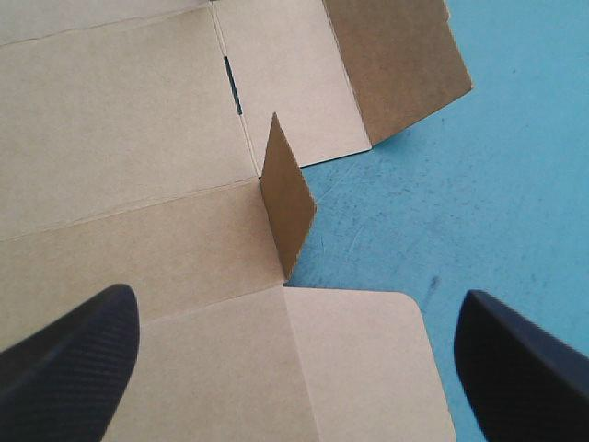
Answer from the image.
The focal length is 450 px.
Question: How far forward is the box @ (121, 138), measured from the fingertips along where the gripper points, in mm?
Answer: Roughly 285 mm ahead of the tips.

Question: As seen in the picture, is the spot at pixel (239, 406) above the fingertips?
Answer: No.

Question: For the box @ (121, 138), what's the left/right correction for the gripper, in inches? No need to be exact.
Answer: Just about 6 in left.

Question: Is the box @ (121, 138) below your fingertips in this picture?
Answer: No.

